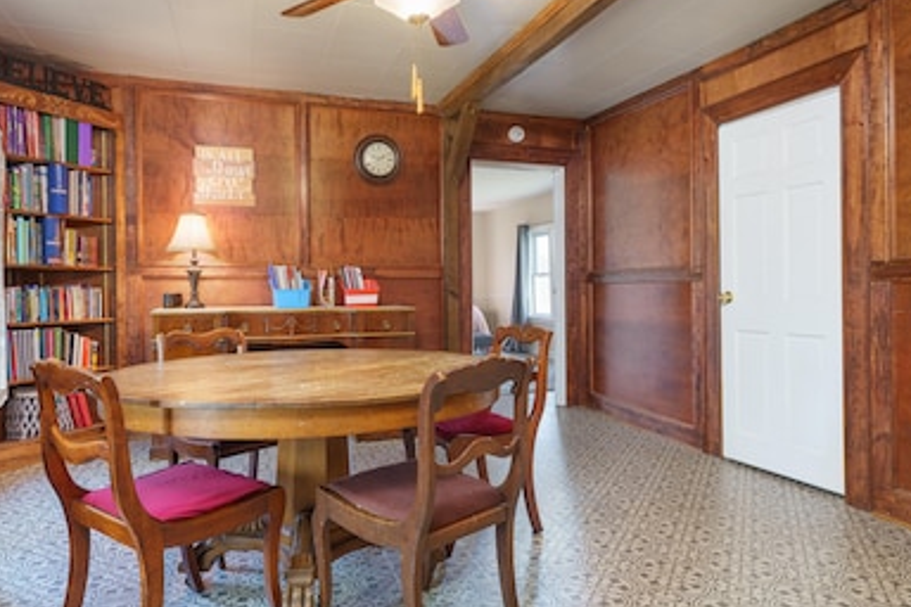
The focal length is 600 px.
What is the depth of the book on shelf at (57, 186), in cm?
362.5
